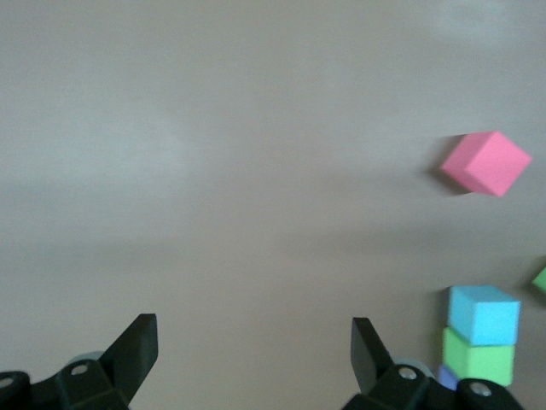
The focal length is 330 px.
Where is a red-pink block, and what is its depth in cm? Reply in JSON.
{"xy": [486, 162], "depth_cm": 40.7}
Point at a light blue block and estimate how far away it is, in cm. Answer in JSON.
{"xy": [484, 313], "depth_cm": 43.2}
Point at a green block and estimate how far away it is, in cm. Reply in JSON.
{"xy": [471, 362], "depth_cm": 43.7}
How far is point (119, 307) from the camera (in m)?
0.48
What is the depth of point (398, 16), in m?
0.44
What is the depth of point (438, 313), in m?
0.50
